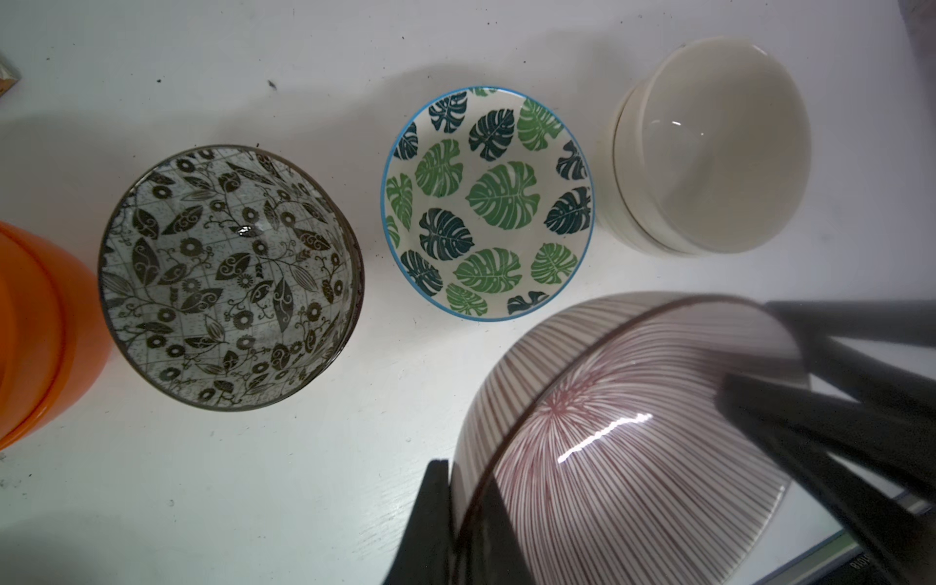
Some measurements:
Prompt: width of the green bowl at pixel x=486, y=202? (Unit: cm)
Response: approximately 12.1 centimeters

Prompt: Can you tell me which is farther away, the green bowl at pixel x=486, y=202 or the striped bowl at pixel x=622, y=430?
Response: the green bowl

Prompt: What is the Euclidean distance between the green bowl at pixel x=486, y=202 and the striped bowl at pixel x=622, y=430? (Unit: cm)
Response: approximately 15.3 centimeters

